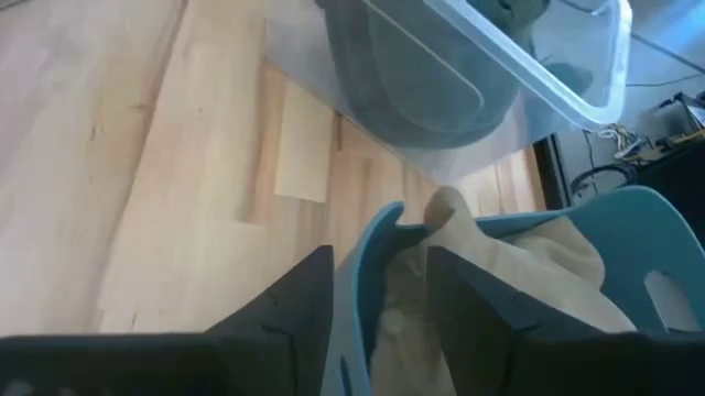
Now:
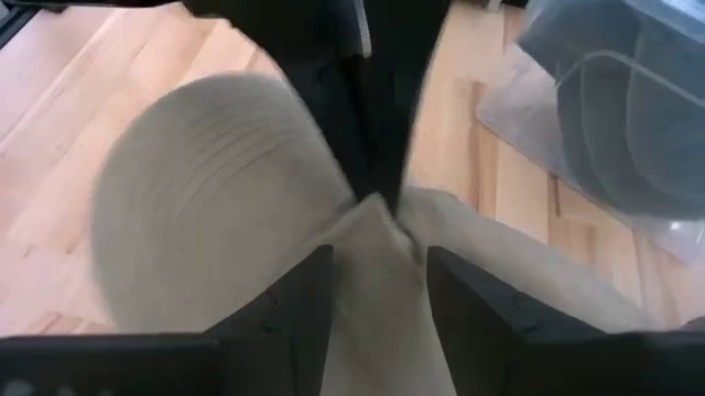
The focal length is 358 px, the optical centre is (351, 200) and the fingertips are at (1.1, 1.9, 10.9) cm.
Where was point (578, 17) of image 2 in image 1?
out of view
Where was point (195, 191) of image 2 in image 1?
out of view
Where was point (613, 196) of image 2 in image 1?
[382, 133]
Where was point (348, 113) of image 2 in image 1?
out of view
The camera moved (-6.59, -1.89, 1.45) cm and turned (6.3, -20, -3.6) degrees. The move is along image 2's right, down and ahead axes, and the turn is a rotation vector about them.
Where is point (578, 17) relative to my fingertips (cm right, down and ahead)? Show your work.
Match in image 1: out of view, so can't triangulate
Depth by eye ≈ 20.3 cm
Right of the camera ≈ 13.1 cm
Down from the camera ≈ -10.5 cm
Offset = (right, down, depth) − fingertips = (13.1, -10.5, 20.3) − (1.1, 1.9, 10.9) = (12.0, -12.4, 9.4) cm
Between the fingers? no
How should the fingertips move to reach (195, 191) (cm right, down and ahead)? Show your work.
Match in image 1: out of view, so can't triangulate
Depth by eye ≈ 13.0 cm
Right of the camera = (x − centre x) × depth / focal length = (195 − 351) × 13.0 / 358 = -5.7 cm
Down from the camera = (y − centre y) × depth / focal length = (191 − 200) × 13.0 / 358 = -0.3 cm
Offset = (right, down, depth) − fingertips = (-5.7, -0.3, 13.0) − (1.1, 1.9, 10.9) = (-6.8, -2.2, 2.1) cm
Between the fingers? no
